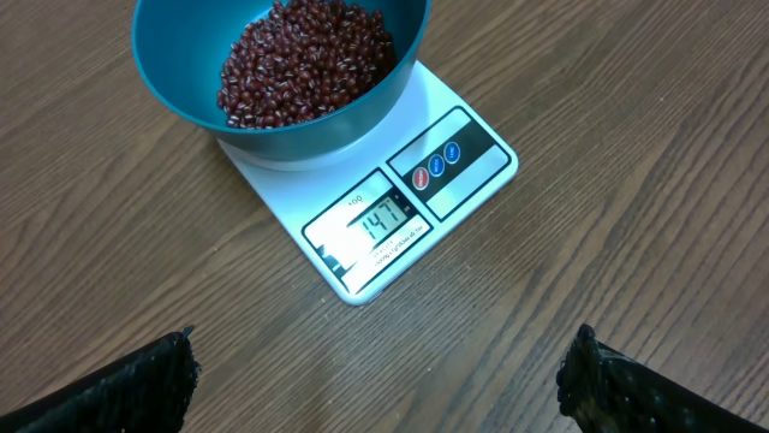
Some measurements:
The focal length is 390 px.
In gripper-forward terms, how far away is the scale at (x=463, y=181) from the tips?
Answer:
Approximately 17.4 cm
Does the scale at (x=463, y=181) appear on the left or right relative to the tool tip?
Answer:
Right
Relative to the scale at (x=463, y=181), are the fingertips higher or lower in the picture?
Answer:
Lower
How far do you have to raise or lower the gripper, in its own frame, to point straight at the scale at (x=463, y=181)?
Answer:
2.0 cm down
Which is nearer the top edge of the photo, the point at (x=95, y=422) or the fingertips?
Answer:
The fingertips
